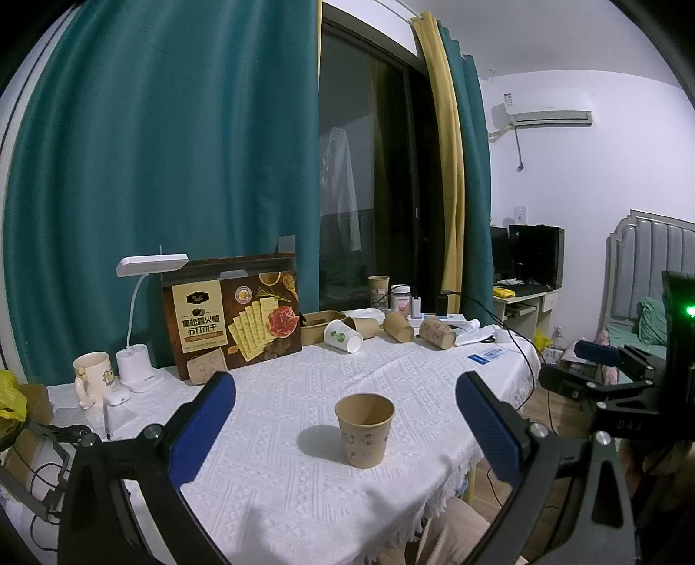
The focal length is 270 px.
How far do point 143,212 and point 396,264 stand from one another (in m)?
1.266

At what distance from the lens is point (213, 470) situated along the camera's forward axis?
0.892 feet

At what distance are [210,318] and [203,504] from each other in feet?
1.313

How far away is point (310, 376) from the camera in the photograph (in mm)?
556

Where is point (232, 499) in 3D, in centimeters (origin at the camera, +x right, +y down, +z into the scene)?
(-13.3, 24.2, 22.8)

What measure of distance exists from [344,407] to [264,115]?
2.471ft

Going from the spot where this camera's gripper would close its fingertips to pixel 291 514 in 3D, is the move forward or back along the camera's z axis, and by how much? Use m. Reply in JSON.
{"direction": "forward", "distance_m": 0.088}

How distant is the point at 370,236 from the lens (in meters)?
1.586

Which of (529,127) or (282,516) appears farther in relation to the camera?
(529,127)

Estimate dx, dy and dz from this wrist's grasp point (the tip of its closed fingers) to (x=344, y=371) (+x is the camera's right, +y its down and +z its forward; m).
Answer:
(0.002, 0.132, 0.444)

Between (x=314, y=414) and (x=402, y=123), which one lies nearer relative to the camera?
(x=314, y=414)

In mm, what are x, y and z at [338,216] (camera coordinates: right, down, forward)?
(-37, -501, 1621)

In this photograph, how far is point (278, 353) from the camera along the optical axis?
65.3 cm

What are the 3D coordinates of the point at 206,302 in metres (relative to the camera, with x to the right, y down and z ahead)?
(-0.298, 0.013, 0.525)

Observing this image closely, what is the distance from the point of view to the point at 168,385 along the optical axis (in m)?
0.471

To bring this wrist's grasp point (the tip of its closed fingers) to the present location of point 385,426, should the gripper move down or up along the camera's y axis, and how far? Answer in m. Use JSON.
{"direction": "down", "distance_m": 0.116}

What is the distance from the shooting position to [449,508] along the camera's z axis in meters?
0.363

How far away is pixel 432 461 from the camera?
0.298m

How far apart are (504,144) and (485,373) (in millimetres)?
2290

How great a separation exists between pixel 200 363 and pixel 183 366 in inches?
2.52

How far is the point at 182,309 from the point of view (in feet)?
1.619

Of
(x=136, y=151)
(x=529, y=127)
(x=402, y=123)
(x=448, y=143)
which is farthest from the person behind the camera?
(x=529, y=127)

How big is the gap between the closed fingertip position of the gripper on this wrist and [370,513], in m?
0.228

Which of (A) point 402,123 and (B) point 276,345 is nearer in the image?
(B) point 276,345

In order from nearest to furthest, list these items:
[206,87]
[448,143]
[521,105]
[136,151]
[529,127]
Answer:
[136,151] → [206,87] → [448,143] → [521,105] → [529,127]

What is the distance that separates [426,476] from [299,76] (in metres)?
0.948

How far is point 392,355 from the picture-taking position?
64.7cm
